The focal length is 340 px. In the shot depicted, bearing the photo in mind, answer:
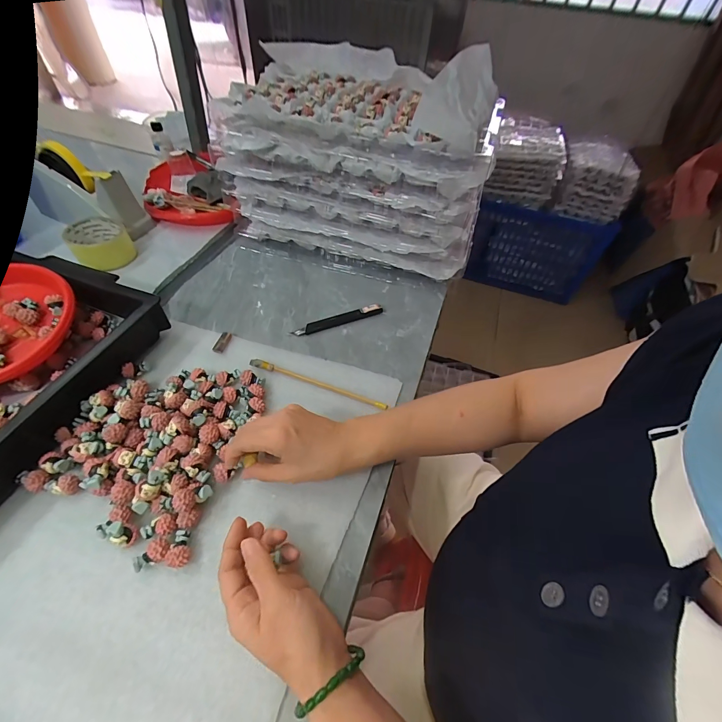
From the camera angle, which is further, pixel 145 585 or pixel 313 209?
pixel 313 209

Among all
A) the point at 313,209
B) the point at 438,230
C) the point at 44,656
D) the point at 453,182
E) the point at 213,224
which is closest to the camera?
the point at 44,656

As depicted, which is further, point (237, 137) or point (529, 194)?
point (529, 194)

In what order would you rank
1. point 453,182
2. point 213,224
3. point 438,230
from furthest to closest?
1. point 213,224
2. point 438,230
3. point 453,182

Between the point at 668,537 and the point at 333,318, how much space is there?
422 millimetres

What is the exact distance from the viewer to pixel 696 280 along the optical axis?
4.551 feet

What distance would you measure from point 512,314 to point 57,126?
199.9cm

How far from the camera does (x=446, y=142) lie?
42.5 cm

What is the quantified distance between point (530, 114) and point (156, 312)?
6.706 ft

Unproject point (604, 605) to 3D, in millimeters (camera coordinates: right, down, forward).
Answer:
(127, 127, 178)

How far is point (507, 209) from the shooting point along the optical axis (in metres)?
1.64

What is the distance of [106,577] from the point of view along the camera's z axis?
299mm

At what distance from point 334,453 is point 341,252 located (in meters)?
0.38

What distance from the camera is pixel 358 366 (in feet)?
1.50

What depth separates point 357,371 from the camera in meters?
0.45

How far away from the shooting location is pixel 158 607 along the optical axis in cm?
28.7

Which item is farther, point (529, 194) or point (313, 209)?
point (529, 194)

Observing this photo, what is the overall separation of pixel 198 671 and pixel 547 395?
367 millimetres

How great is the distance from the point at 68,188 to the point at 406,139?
58.3 centimetres

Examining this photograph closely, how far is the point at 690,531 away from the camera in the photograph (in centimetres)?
14.9

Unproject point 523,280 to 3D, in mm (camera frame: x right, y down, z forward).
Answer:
(881, -438, 1852)

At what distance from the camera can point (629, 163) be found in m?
1.42

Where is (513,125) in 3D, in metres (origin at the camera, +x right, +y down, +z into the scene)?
(0.750, -1.158, 1.676)
